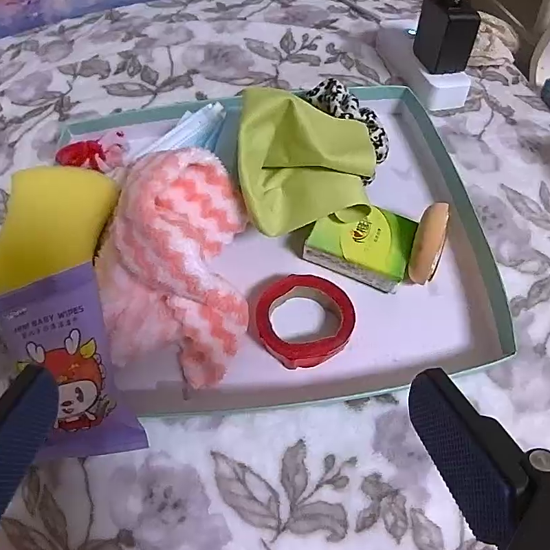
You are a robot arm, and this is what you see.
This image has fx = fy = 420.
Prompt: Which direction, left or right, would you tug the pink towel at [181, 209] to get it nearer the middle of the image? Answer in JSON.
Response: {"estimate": "right"}

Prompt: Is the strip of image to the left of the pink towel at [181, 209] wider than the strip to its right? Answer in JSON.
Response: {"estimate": "no"}

